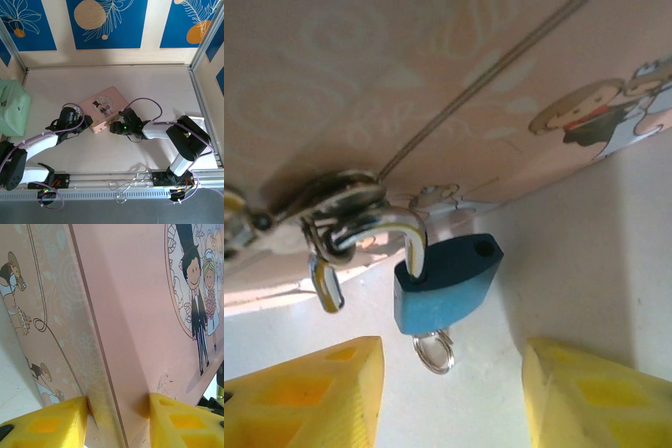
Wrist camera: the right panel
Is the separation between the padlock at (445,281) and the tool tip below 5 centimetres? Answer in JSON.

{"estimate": true}

